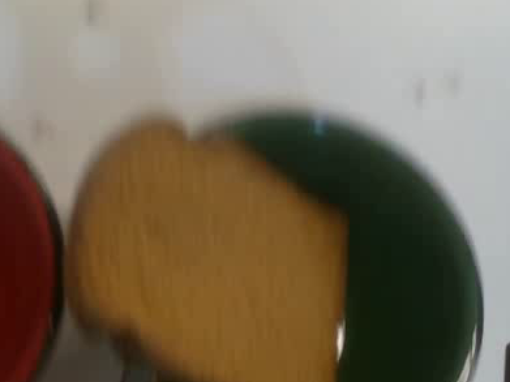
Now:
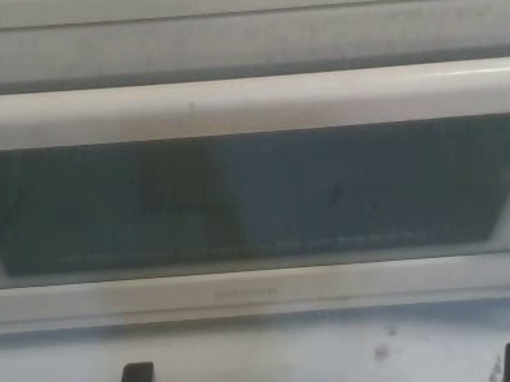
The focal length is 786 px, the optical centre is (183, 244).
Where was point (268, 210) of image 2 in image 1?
out of view
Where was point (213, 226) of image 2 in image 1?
out of view
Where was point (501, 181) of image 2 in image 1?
out of view
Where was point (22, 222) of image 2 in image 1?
out of view
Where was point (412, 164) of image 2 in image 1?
out of view
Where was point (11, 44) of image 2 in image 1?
out of view
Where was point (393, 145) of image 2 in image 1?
out of view
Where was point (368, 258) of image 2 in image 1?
out of view
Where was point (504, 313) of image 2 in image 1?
out of view
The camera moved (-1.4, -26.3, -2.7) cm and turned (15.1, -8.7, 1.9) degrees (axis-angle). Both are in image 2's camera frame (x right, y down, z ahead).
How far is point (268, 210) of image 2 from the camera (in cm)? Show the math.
Match in image 1: out of view, so can't triangulate
Depth by eye ~ 49.6 cm
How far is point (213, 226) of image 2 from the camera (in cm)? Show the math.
Match in image 1: out of view, so can't triangulate
Depth by eye ~ 50.4 cm
